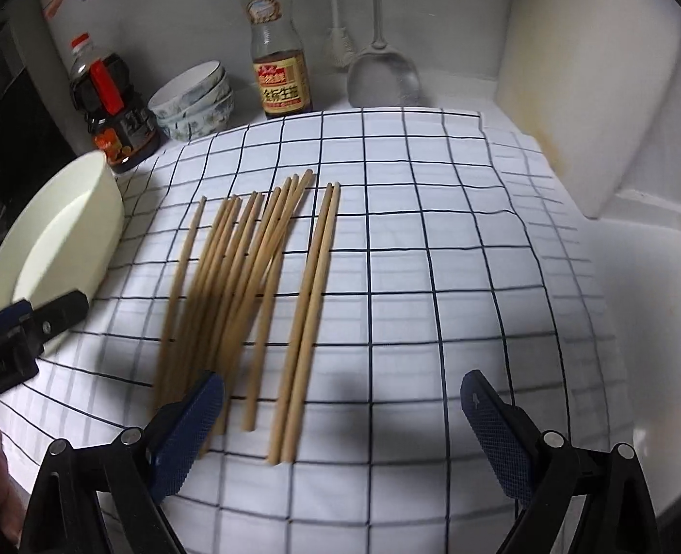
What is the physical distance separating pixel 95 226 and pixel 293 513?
30.1cm

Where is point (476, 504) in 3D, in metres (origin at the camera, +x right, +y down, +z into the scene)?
(0.082, 0.134, 0.126)

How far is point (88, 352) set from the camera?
20.3cm

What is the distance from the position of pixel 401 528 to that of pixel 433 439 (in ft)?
0.196

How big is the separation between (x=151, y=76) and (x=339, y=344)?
0.516 metres

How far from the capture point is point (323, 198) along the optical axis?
0.273m

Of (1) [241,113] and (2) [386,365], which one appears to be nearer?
(2) [386,365]

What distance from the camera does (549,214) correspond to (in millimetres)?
245

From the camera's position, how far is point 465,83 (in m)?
0.372

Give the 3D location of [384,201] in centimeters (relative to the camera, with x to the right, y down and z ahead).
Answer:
(4.0, -6.9, 26.3)

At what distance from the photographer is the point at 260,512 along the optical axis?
13.5cm

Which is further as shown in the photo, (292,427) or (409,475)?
(292,427)

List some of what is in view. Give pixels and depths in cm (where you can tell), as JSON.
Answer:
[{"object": "hanging metal spatula", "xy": [384, 79], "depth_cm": 30.7}, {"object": "red cap", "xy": [80, 41]}, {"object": "dark grid", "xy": [413, 268], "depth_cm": 22.2}, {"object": "round white container", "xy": [107, 195], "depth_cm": 24.1}, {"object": "yellow-capped bottle", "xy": [280, 55], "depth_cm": 28.0}]

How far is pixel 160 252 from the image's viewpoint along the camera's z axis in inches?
10.22

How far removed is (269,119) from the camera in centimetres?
33.4

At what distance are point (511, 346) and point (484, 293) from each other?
45mm

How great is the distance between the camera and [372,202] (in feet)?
0.864
